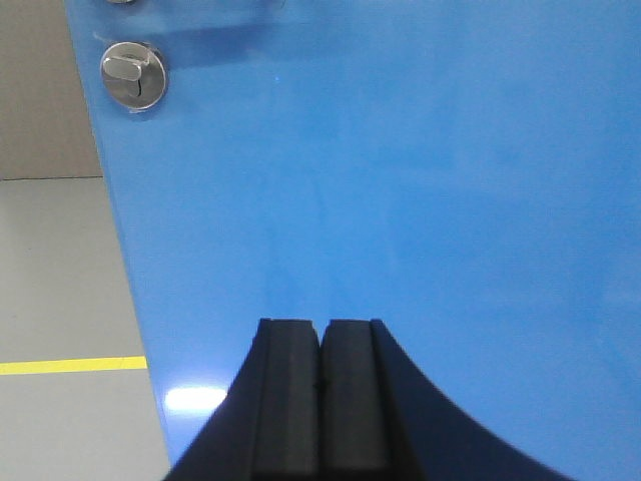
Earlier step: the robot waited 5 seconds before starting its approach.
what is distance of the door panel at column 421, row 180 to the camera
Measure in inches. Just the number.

17.2

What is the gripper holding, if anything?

Nothing visible

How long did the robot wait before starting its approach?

The robot waited 5 seconds.

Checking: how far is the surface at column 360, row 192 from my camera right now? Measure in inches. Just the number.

17.4

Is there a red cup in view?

No, there isn't

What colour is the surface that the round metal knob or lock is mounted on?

Blue

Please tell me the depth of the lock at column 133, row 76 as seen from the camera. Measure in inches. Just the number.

15.3

